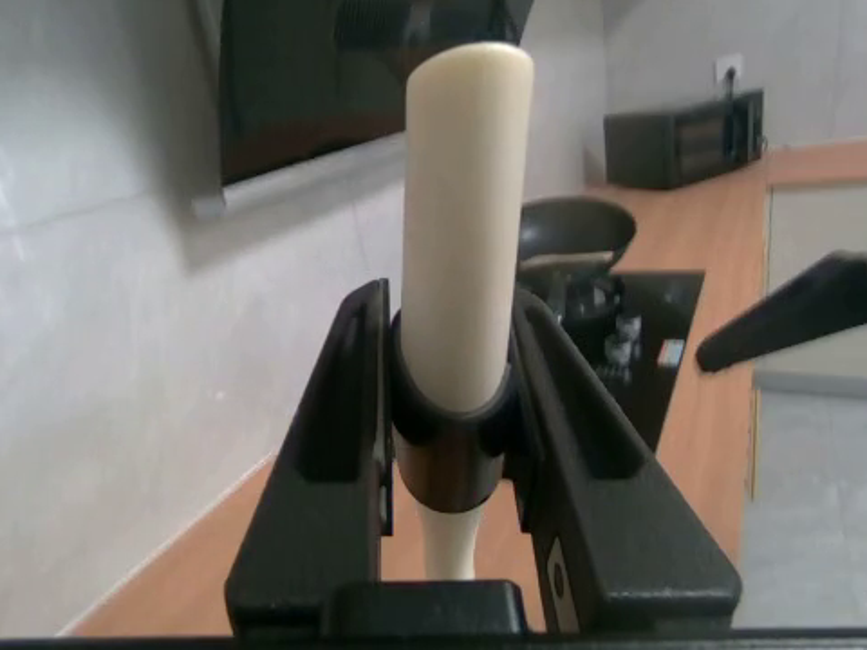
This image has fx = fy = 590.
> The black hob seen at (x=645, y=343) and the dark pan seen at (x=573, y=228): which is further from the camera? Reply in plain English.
Looking at the black hob seen at (x=645, y=343) and the dark pan seen at (x=573, y=228), the one further back is the dark pan.
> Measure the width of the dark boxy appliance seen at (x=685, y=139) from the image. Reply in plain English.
For the dark boxy appliance seen at (x=685, y=139), the width is 19cm.
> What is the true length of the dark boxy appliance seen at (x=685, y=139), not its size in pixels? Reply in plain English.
A ruler laid along the dark boxy appliance seen at (x=685, y=139) would read about 41cm.
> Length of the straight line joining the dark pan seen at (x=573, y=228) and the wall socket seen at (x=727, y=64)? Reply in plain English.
From the dark pan seen at (x=573, y=228) to the wall socket seen at (x=727, y=64) it is 94cm.
